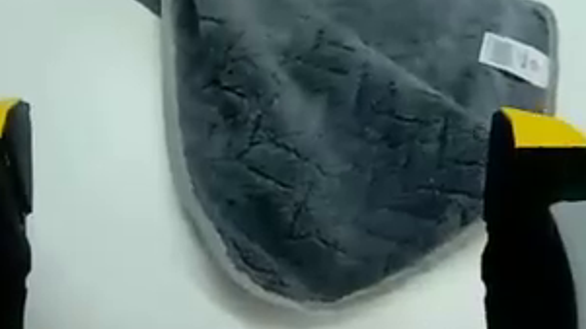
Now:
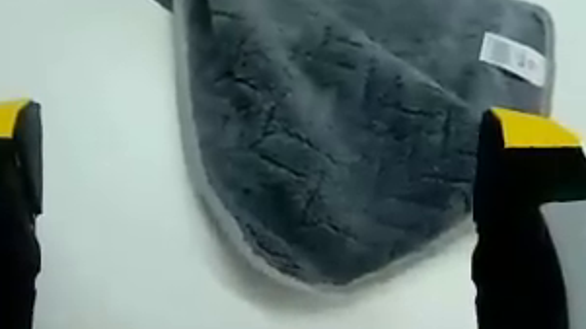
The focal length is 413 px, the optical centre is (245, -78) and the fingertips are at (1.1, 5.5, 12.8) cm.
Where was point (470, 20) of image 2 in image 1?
[469, 19]
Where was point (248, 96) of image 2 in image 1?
[235, 104]
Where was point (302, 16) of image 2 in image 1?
[293, 19]
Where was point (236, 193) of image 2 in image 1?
[221, 204]
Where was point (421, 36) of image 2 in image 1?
[416, 36]
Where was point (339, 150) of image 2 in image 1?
[329, 160]
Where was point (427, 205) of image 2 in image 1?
[422, 217]
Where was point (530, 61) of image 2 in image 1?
[533, 61]
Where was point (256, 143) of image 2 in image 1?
[242, 153]
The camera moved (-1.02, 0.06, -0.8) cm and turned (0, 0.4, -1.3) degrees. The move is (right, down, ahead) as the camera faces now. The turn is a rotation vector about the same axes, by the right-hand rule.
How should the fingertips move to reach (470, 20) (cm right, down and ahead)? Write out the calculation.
Same point in image 1: (469, 19)
Lens distortion: too large to triangulate
Depth by eye ≈ 26.7 cm
Right of the camera ≈ 16.6 cm
Down from the camera ≈ 7.3 cm
Offset = (right, down, depth) - fingertips = (16.6, 7.3, 26.7) - (1.1, 5.5, 12.8) = (15.5, 1.8, 13.9) cm
If I closed now, would that point be between the fingertips? no
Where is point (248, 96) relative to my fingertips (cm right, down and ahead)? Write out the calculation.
Same point in image 1: (235, 104)
Lens distortion: noticeable, but triangulation still works here
Without the rotation = (235, 104) rotated by (0, -0.4, 1.3) degrees = (228, 104)
Disparity in x = 228 - 248 = -20 px
Pixels from centre = 228 - 245 = -17 px
Depth = (focal length · move right - pixels from centre · move ahead) / disparity = (413 · (-1.02) - (-17) · (-0.8)) / (-20) = (-421.26 - 13.6) / (-20) = -434.86 / (-20) = 21.7 cm
Right of the camera ≈ 0.1 cm
Down from the camera ≈ 9.8 cm
Offset = (right, down, depth) - fingertips = (0.1, 9.8, 21.7) - (1.1, 5.5, 12.8) = (-1.0, 4.3, 8.9) cm
If I closed now, would that point be between the fingertips? no
